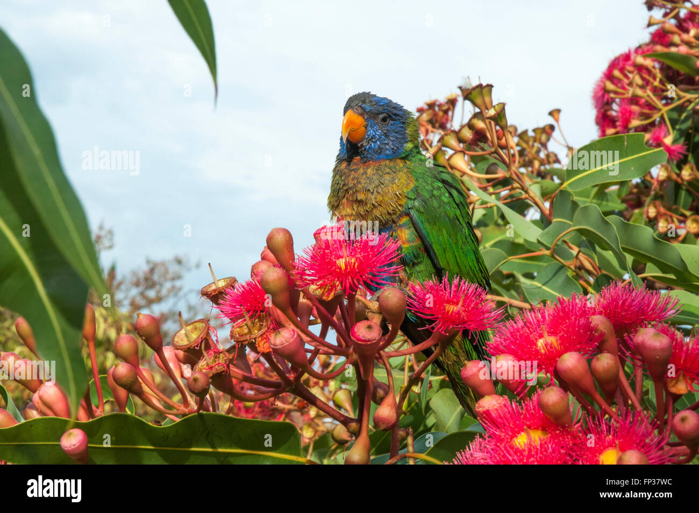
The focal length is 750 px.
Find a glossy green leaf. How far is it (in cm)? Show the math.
Pixel: (612, 161)
Opposite edges: (565, 173), (662, 149)
Size in the image = sqrt((662 - 565)^2 + (173 - 149)^2) = 100 px
Real size: about 7.9 cm
Depth = focal length * real size / size in the image = 750 * 7.9 / 100 = 59.2 cm
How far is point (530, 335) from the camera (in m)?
0.39
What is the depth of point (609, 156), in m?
0.60
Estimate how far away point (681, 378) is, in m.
0.38
